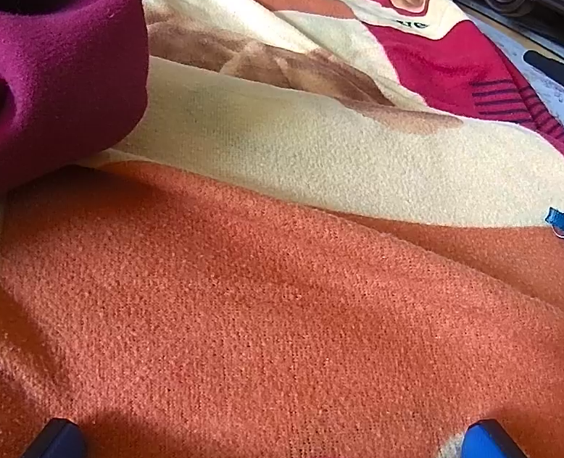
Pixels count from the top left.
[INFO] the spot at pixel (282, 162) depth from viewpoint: 158 mm.
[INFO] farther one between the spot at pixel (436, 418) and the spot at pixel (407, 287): The spot at pixel (407, 287).
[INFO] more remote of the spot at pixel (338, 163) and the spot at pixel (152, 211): The spot at pixel (338, 163).
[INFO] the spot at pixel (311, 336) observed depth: 110 mm.
